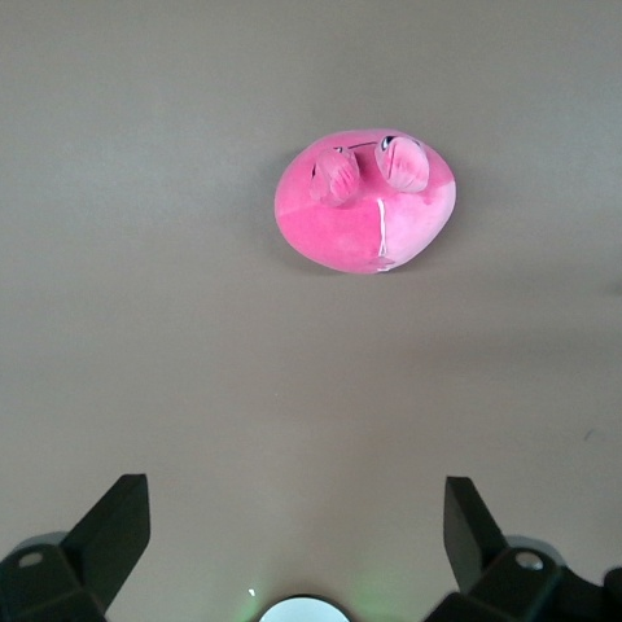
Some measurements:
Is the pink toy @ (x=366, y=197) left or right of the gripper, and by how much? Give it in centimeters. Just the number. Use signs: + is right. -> 4.5
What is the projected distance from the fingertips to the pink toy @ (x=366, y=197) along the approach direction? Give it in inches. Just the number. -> 12.4
